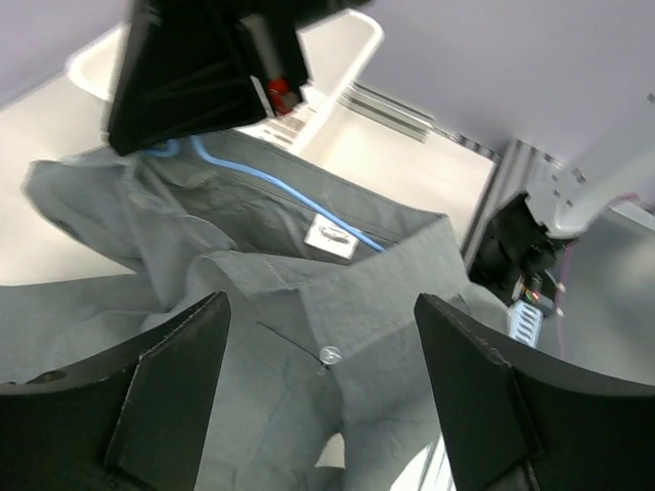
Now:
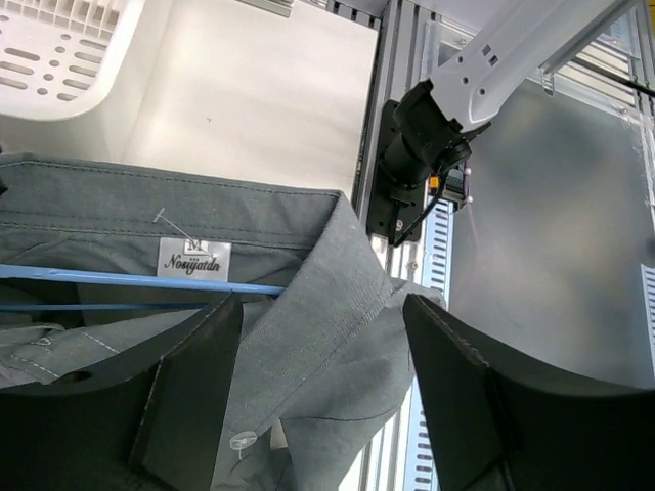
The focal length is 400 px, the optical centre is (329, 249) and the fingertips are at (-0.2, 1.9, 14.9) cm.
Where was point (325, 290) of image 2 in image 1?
[404, 268]
